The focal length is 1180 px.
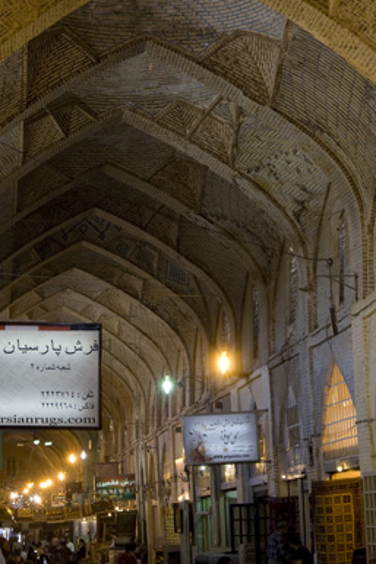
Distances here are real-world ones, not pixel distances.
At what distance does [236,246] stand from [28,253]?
5.31 m

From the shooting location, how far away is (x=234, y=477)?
2200cm

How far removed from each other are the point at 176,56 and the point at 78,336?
488 cm

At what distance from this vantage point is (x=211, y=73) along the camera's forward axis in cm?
1492

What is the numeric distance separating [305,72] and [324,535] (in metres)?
6.07

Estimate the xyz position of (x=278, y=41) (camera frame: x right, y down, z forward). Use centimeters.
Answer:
(110, -291, 1415)

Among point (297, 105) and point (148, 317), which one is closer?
point (297, 105)

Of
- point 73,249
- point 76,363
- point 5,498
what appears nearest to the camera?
point 76,363

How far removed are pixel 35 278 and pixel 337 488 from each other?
34.3 ft

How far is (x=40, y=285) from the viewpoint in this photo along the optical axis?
979 inches

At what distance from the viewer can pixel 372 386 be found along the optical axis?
13945 mm

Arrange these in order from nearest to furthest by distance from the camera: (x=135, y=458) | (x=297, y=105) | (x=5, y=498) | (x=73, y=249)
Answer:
(x=297, y=105), (x=73, y=249), (x=135, y=458), (x=5, y=498)

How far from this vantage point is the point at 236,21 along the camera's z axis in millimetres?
14237

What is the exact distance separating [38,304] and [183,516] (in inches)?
223

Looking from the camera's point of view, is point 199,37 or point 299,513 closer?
point 199,37

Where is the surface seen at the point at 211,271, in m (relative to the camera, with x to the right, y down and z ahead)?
(0.43, -0.20, 21.54)

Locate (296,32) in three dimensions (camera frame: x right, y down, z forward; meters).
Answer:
(1.28, -2.95, 13.81)

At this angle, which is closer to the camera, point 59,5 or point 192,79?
point 59,5

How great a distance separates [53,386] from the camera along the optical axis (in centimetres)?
1141

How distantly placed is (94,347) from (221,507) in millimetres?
12115

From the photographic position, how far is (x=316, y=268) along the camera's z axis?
16686 mm

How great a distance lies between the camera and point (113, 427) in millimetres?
38880

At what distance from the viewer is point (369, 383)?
46.0 feet
